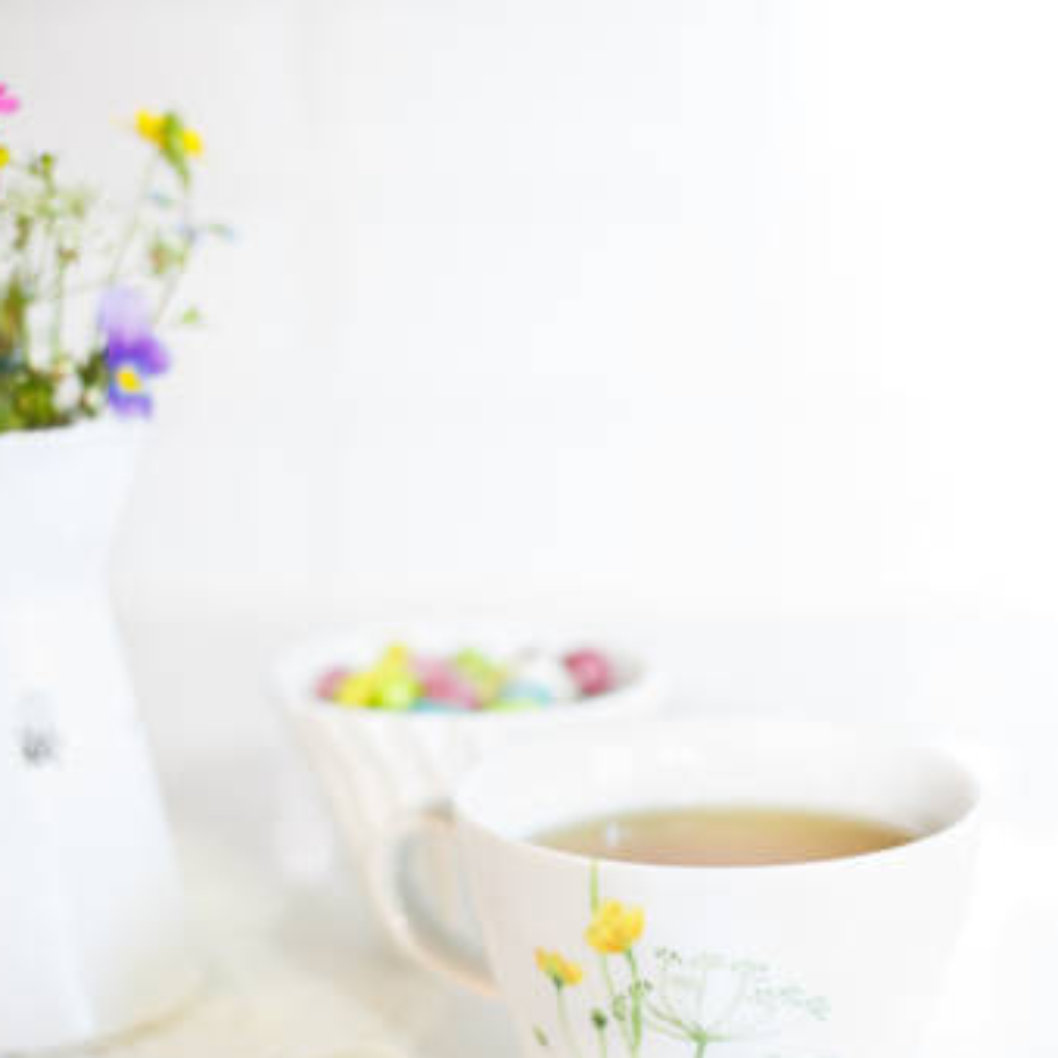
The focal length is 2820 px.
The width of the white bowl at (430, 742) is 0.085 m.
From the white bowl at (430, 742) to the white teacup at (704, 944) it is 0.138 m.
